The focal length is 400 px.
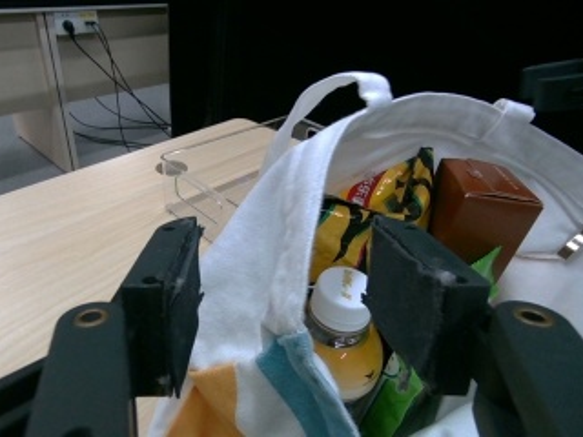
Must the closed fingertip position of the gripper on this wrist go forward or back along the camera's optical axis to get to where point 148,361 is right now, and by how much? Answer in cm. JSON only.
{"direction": "back", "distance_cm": 4.1}

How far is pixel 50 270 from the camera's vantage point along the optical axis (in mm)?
391

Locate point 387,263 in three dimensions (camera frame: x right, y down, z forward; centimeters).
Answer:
(2.2, 1.0, 9.5)

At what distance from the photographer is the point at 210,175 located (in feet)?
1.983

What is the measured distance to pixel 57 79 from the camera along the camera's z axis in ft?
4.879

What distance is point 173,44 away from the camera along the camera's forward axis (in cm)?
144.7

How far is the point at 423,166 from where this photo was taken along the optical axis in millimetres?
294

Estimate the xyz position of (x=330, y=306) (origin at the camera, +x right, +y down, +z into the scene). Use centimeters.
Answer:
(1.8, 4.3, 19.4)

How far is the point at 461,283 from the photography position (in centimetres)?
7.6

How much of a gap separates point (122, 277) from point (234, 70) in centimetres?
132.6

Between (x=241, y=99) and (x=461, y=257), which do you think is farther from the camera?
(x=241, y=99)

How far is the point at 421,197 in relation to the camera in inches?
10.91

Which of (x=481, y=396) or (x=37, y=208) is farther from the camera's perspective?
(x=37, y=208)

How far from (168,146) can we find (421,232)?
0.630 m

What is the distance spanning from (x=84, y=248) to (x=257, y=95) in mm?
1288

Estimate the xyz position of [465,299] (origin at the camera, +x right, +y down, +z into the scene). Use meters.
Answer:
(0.031, 0.015, 0.074)

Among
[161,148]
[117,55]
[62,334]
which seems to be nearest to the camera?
[62,334]

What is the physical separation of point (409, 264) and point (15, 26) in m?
1.726

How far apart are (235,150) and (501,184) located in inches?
19.38

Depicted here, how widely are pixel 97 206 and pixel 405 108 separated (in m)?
0.402

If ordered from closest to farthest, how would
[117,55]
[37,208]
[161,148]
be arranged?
[37,208]
[161,148]
[117,55]

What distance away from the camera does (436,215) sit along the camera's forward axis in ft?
0.936

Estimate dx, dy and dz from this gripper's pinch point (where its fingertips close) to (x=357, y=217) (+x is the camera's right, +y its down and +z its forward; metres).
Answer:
(0.040, -0.008, 0.123)

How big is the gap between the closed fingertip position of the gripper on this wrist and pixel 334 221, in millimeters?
123

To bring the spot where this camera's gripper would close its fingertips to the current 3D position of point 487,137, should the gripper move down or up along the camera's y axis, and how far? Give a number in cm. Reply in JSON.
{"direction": "up", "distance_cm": 7.1}

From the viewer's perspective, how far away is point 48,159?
1.807m
